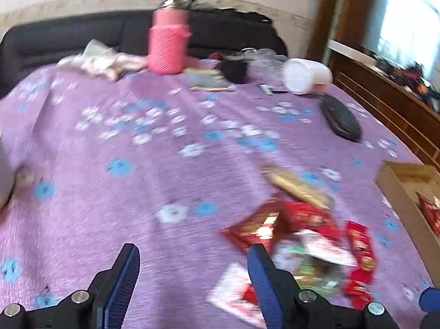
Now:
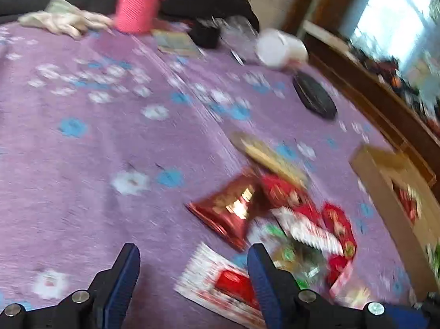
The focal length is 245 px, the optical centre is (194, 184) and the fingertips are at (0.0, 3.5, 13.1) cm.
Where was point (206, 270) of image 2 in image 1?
[235, 284]
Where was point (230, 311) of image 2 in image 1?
[255, 318]
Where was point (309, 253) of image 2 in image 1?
[328, 268]
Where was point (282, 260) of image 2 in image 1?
[303, 275]
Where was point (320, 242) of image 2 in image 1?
[339, 257]
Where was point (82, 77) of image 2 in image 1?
[123, 120]
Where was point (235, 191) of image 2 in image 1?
[261, 216]
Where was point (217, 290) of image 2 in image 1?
[245, 300]
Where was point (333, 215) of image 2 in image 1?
[354, 232]
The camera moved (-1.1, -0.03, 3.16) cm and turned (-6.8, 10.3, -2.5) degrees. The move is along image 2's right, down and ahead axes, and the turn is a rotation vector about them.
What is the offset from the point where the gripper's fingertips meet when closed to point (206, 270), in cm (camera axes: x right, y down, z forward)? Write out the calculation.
In image 1: (235, 284)
Lens distortion: too large to triangulate
Depth by eye ~ 14.7 cm
Right of the camera ~ 0.7 cm
Down from the camera ~ 5.4 cm
From the fingertips = (right, down, depth) - fingertips = (0.7, 5.4, 14.7) - (0.0, 3.5, 13.1) = (0.7, 1.9, 1.6) cm
Would closing now pinch that exact spot? no
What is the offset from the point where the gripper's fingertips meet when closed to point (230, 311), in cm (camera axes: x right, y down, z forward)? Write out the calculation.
In image 1: (255, 318)
Lens distortion: too large to triangulate
Depth by eye ~ 13.1 cm
Right of the camera ~ 2.2 cm
Down from the camera ~ 7.6 cm
From the fingertips = (right, down, depth) - fingertips = (2.2, 7.6, 13.1) - (0.0, 3.5, 13.1) = (2.2, 4.1, 0.0) cm
Would closing now pinch that exact spot? no
